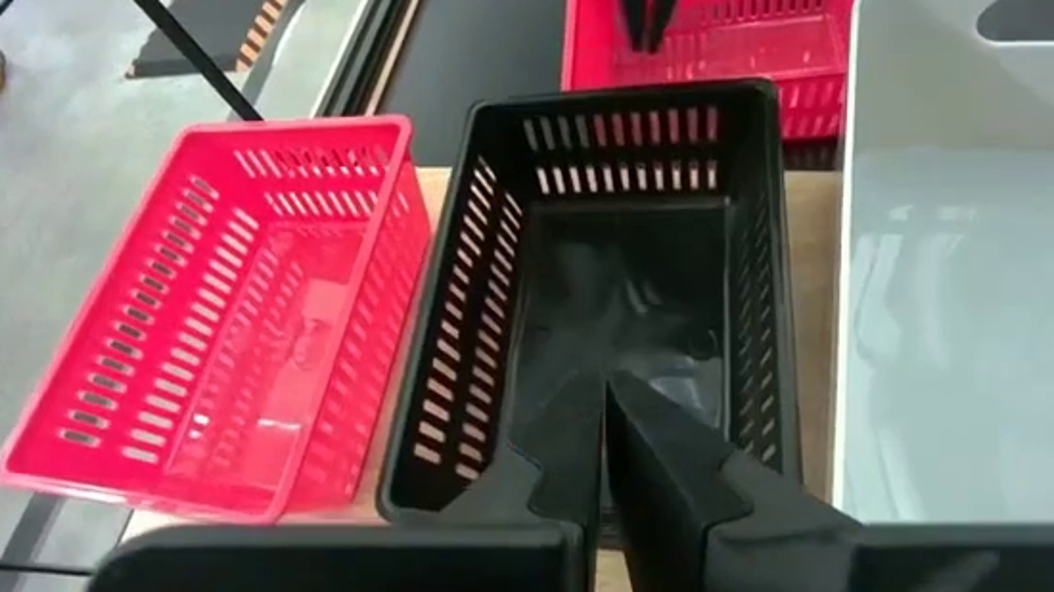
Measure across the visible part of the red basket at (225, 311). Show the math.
Physical size ≈ 14.9 cm
Edge pixels: (169, 513), (280, 122)
Apparent size = √((280 − 169)² + (513 − 122)²) = 406 px
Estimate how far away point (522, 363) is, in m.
0.25
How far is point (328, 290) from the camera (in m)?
0.28
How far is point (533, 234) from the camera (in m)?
0.27
